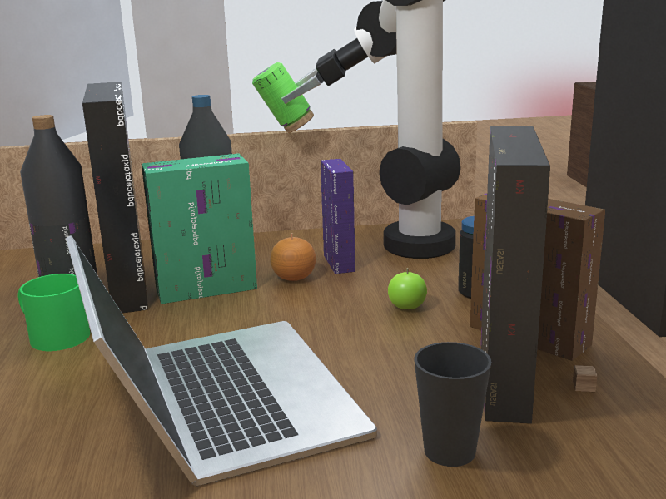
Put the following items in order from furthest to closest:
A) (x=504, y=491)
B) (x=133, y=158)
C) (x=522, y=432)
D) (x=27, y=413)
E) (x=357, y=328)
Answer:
1. (x=133, y=158)
2. (x=357, y=328)
3. (x=27, y=413)
4. (x=522, y=432)
5. (x=504, y=491)

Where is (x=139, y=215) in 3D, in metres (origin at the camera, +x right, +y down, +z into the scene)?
(-0.430, -0.075, 1.702)

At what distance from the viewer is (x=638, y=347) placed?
239.4 cm

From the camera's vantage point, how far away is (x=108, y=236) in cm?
117.1

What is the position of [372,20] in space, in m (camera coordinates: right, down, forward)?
(0.076, -0.440, 1.472)

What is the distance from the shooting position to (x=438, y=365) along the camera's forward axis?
2.789 ft

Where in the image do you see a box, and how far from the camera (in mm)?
[115,195], 1153 mm

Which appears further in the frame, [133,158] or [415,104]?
[133,158]

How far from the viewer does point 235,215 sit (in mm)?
1238

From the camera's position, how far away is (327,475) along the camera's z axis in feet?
2.679

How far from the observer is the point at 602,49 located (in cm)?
268.6

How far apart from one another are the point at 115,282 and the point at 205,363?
0.259 meters

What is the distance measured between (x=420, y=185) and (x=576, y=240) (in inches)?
16.39

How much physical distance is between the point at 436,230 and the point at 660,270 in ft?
4.251

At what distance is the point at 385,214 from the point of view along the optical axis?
1775mm

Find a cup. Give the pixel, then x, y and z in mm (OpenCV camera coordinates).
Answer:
(451, 400), at (121, 155, 785)

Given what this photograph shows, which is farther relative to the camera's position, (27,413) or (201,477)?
(27,413)

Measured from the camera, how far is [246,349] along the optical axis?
41.90 inches

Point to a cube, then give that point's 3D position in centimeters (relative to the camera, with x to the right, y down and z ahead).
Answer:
[584, 378], at (31.2, 16.1, 95.1)

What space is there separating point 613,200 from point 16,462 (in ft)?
7.557
